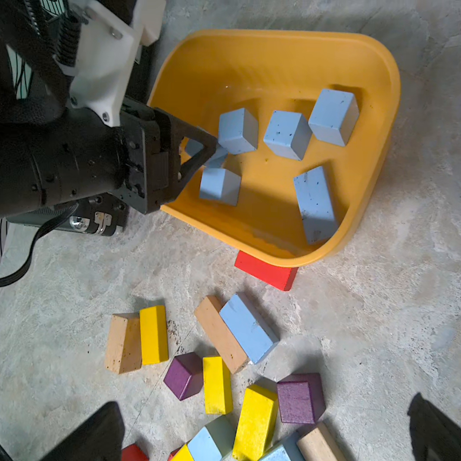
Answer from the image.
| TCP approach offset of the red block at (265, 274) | 17.5 cm |
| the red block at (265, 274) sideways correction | 0.4 cm right |
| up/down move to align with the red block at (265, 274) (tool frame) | 5.3 cm down |
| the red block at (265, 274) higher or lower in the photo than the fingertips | higher |
